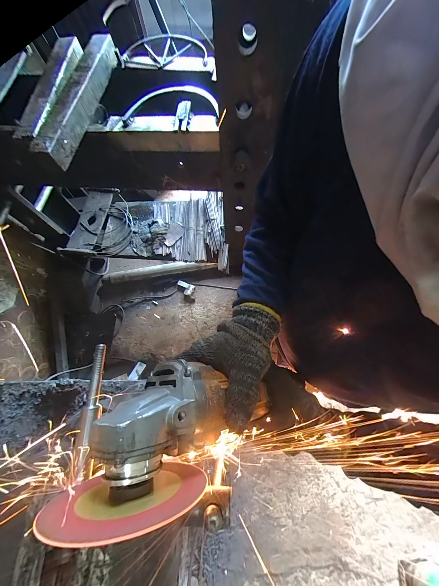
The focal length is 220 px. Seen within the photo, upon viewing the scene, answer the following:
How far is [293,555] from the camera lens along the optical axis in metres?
0.956

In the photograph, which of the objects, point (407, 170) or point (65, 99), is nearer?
point (407, 170)

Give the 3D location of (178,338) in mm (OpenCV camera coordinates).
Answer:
(-245, 271, 1287)

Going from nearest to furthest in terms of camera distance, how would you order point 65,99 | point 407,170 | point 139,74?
point 407,170 < point 65,99 < point 139,74

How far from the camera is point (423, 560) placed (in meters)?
0.909

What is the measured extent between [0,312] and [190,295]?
0.893m

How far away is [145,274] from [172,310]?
0.960 ft

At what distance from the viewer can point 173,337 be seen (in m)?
1.290

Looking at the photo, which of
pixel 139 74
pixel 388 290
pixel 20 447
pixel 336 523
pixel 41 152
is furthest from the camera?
pixel 336 523

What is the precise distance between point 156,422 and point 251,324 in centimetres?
15.2

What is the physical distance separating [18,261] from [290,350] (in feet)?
4.466

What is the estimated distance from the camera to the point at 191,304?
4.436ft

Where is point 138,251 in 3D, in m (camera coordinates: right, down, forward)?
(-0.392, -0.203, 1.042)

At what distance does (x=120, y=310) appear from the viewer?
135.0cm

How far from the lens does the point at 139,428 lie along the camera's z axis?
145mm

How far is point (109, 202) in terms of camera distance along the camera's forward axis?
1163 mm

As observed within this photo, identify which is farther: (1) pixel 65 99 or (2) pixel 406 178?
(1) pixel 65 99

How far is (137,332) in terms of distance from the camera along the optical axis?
1305 mm

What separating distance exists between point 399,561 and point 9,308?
2.038 meters

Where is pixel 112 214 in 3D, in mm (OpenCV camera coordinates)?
(-548, -402, 1104)

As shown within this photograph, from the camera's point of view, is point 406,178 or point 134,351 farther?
point 134,351

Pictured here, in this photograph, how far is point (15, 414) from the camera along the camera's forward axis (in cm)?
37.7

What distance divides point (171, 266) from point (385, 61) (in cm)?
131.7
